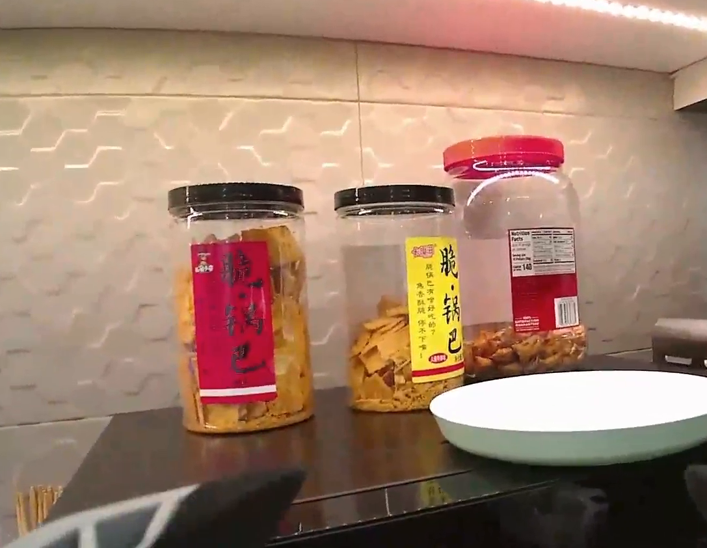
Input: Estimate the real-world distance between the spot at pixel x=347, y=494 and the spot at pixel x=274, y=172.
A) 42.7 cm B) 22.5 cm C) 11.9 cm D) 6.3 cm
Output: A
Input: What's the camera depth reading for the spot at pixel x=347, y=494?
A) 29.7 cm B) 133.3 cm C) 63.0 cm
Output: A
Input: Work out whether the spot at pixel x=315, y=450 or the spot at pixel x=174, y=39 is the more distant one.
A) the spot at pixel x=174, y=39 B) the spot at pixel x=315, y=450
Output: A
Input: depth of the spot at pixel x=693, y=183
A) 132.8 cm B) 382.9 cm C) 78.2 cm D) 225.5 cm
Output: C
Input: Depth estimate for the spot at pixel x=294, y=140, please.
A) 98.1 cm B) 31.0 cm C) 45.5 cm D) 66.8 cm
Output: D
